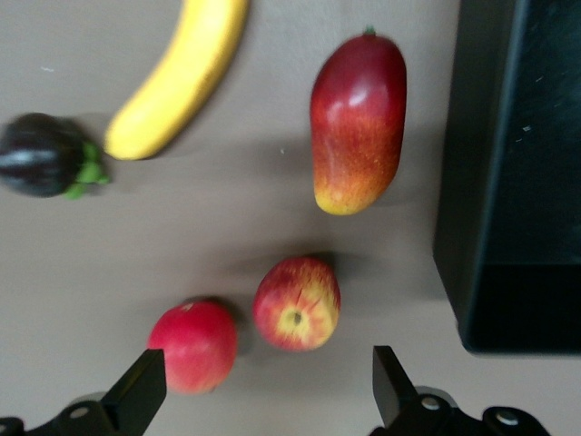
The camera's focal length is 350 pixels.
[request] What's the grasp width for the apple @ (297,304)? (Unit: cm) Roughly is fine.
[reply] ~7 centimeters
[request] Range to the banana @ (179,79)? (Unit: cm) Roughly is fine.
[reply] ~23 centimeters
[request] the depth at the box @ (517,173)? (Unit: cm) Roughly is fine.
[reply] ~27 centimeters
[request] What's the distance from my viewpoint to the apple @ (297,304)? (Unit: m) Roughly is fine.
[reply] ~0.26 meters
